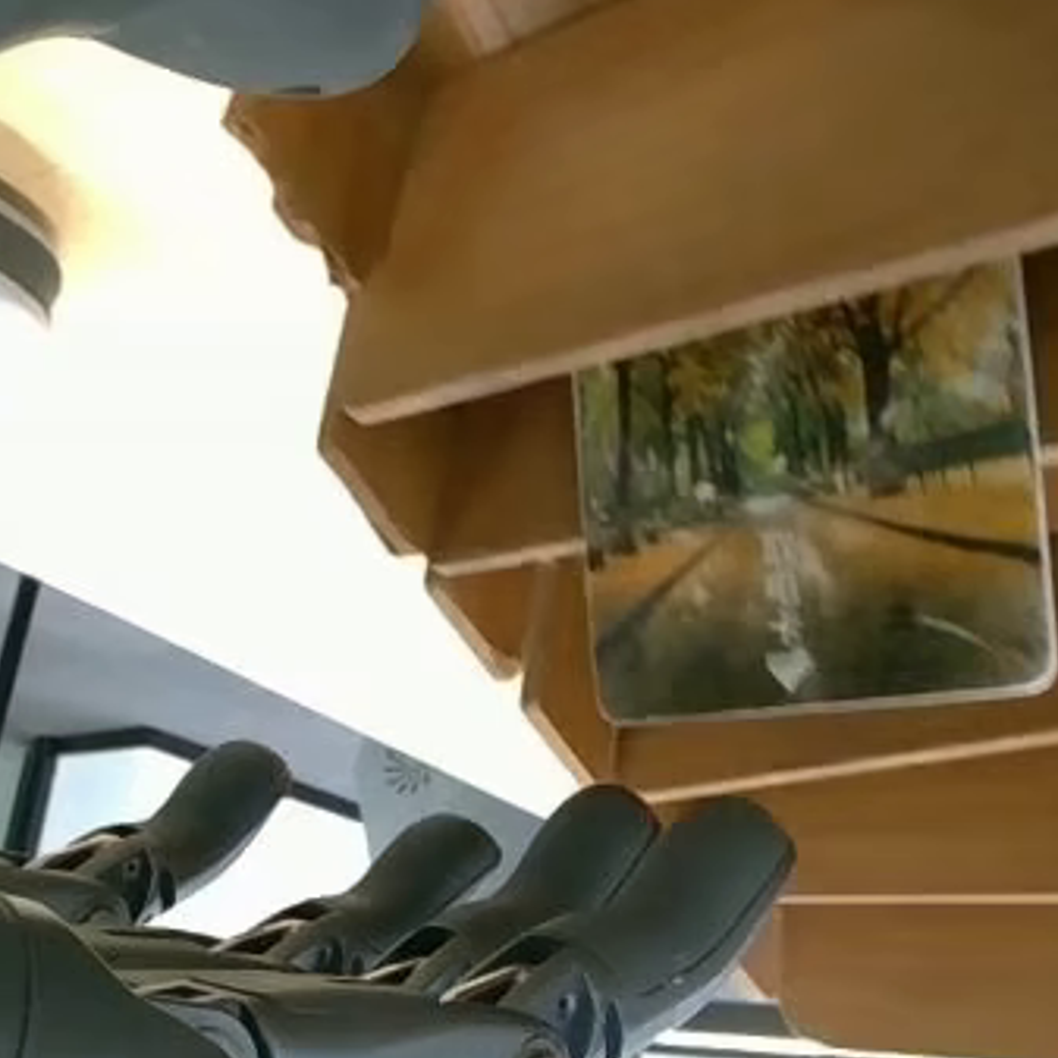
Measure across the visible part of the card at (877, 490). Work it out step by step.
Real span: about 4.9 cm
Edges: (584, 518), (1037, 476)
Apparent span = sqrt((1037 - 584)^2 + (518 - 476)^2) = 455 px
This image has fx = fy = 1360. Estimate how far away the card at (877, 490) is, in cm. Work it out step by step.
Depth = focal length * real span / apparent span = 1360 * 4.9 / 455 = 14.6 cm
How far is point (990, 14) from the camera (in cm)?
12.3
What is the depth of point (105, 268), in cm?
28.6
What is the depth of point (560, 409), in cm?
17.1
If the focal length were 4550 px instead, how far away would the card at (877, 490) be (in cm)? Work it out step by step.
Depth = focal length * real span / apparent span = 4550 * 4.9 / 455 = 49.0 cm
